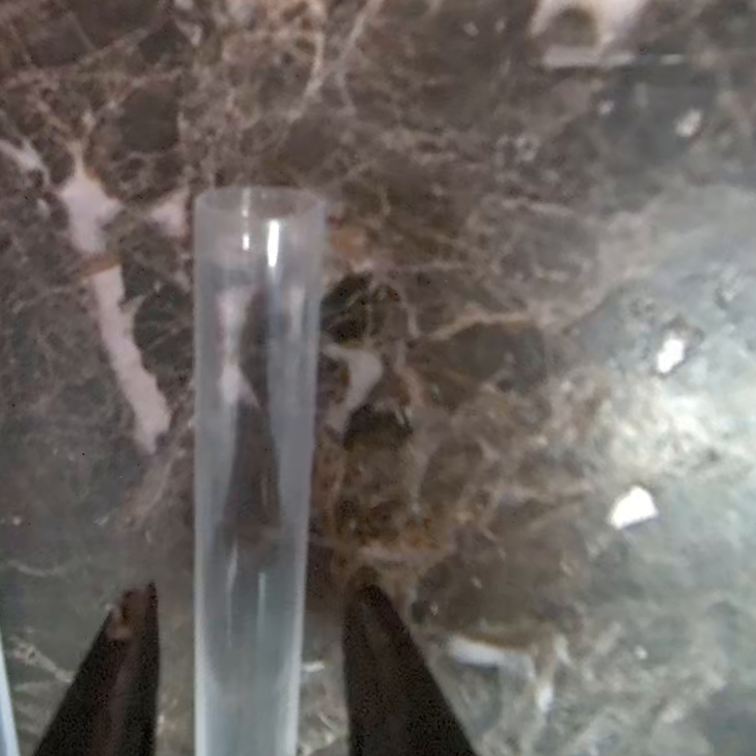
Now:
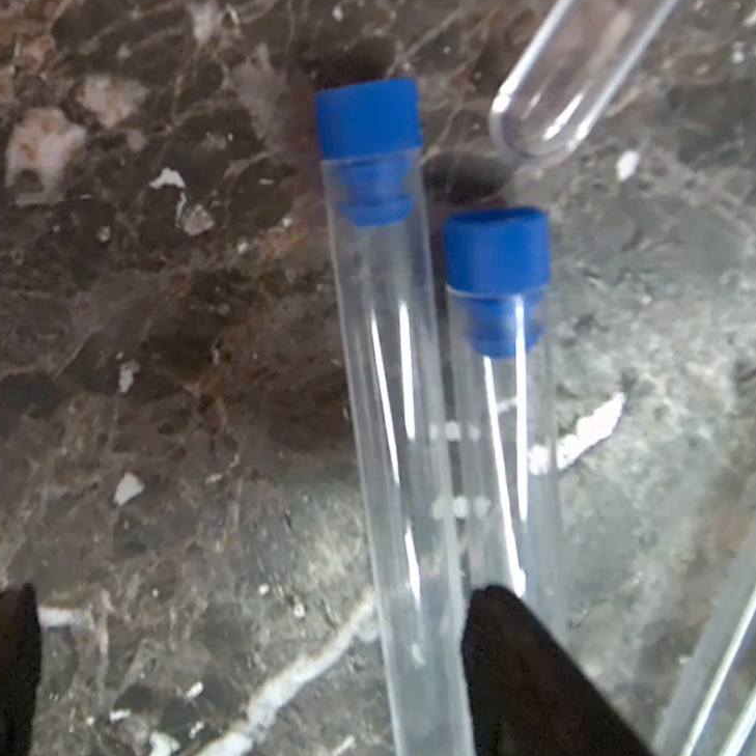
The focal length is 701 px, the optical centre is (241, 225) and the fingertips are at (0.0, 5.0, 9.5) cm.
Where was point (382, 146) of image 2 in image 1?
out of view
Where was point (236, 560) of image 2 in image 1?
out of view
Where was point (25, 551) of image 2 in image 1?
[451, 562]
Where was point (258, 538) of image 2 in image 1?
out of view
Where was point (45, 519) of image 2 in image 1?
[490, 527]
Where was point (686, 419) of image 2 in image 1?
out of view
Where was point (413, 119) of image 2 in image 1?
out of view
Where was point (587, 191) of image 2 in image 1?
out of view
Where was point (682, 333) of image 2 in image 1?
out of view
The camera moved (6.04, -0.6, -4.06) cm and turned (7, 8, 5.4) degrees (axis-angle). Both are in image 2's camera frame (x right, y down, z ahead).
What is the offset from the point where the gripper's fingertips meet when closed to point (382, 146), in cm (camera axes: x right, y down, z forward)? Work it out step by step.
Match in image 1: out of view, so can't triangulate
Estimated depth ≈ 10.3 cm
Right of the camera = (x - centre x) × depth / focal length = (382 - 241) × 10.3 / 701 = 2.1 cm
Down from the camera = (y - centre y) × depth / focal length = (146 - 225) × 10.3 / 701 = -1.2 cm
Offset = (right, down, depth) - fingertips = (2.1, -1.2, 10.3) - (0.0, 5.0, 9.5) = (2.1, -6.2, 0.8) cm
Would the fingertips close on that exact spot? no
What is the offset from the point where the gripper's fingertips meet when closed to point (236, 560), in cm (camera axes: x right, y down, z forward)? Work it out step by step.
Match in image 1: out of view, so can't triangulate
Estimated depth ≈ 12.8 cm
Right of the camera ≈ -0.1 cm
Down from the camera ≈ 5.7 cm
Offset = (right, down, depth) - fingertips = (-0.1, 5.7, 12.8) - (0.0, 5.0, 9.5) = (-0.1, 0.7, 3.3) cm
Would the fingertips close on that exact spot? no
